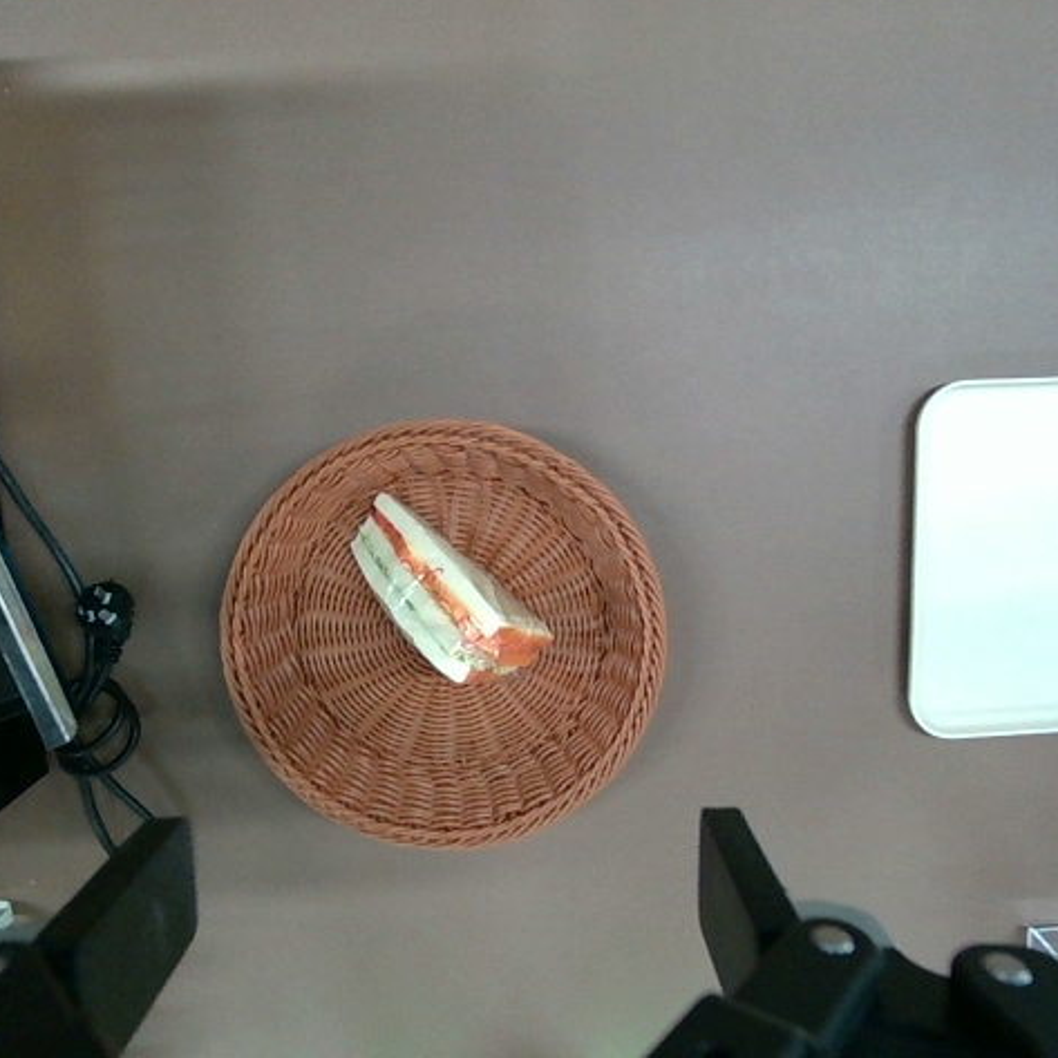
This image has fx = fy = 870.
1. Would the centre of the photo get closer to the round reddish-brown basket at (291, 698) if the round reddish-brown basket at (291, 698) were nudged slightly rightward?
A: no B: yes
B
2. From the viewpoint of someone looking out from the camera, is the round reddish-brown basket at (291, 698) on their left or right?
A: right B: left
B
